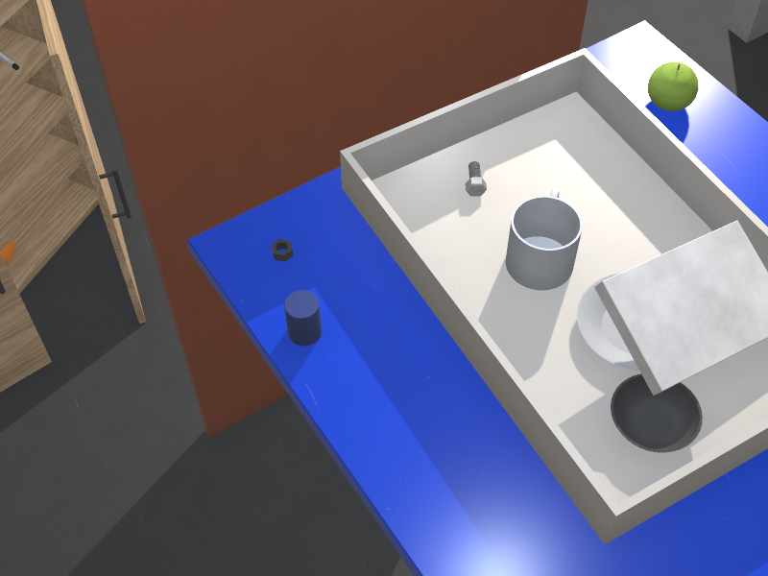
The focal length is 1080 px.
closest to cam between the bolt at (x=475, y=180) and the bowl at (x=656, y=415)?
The bowl.
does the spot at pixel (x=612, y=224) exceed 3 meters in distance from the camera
No.
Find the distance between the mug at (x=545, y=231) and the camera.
1.42 meters.
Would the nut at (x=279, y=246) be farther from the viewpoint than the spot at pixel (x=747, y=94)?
No.
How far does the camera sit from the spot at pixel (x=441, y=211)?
1.46 meters.
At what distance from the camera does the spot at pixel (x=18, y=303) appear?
2.04 meters.
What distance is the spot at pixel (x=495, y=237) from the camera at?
1.43 meters.
